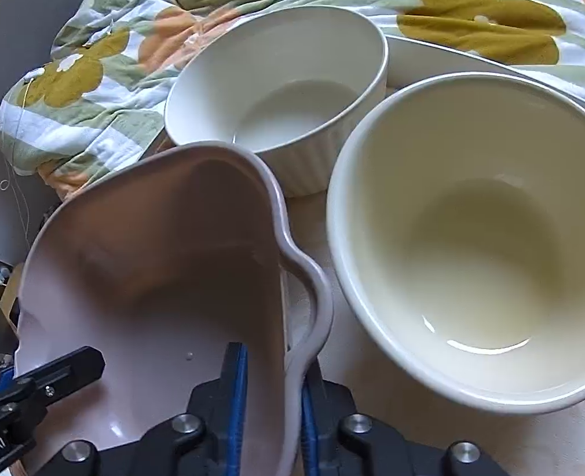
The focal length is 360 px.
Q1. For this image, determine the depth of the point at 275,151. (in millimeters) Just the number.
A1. 127

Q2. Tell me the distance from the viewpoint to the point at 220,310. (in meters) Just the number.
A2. 0.168

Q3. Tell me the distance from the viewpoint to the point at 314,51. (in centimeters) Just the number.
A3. 18.1

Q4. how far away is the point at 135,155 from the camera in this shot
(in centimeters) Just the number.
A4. 55.2

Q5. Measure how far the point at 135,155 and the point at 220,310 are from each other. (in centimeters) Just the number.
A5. 48.2

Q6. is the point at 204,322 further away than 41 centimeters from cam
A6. Nope

